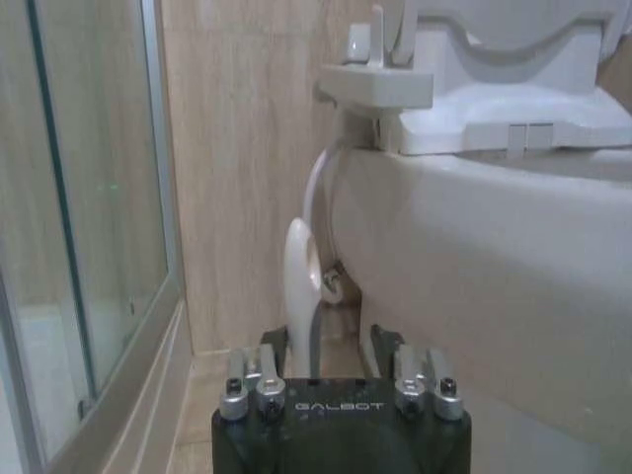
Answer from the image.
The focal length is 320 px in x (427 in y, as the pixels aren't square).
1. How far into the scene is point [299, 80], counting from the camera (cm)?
76.0 cm
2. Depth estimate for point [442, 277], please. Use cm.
34.6 cm
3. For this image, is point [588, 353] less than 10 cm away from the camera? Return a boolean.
false
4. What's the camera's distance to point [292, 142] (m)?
0.780 m
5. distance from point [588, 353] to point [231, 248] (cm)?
70.8 cm
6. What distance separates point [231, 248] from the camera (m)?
0.801 m
